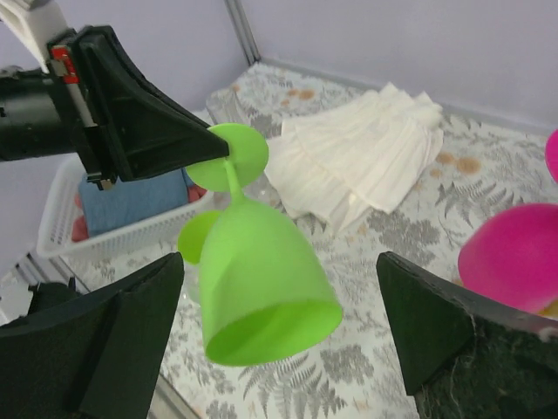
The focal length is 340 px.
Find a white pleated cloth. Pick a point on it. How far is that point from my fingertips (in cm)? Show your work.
Where the fingertips would meet: at (280, 256), depth: about 14.9 cm
White pleated cloth: at (343, 161), depth: about 61.5 cm
Forward = object depth - fingertip depth = 61.5 - 14.9 = 46.6 cm
Right of the fingertips: about 11.2 cm
Down from the fingertips: about -11.3 cm
Distance = sqrt(forward^2 + right^2 + down^2) = sqrt(46.6^2 + 11.2^2 + (-11.3)^2) = 49.2 cm
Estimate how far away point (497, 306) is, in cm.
8.5
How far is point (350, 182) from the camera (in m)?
0.596
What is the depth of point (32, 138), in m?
0.225
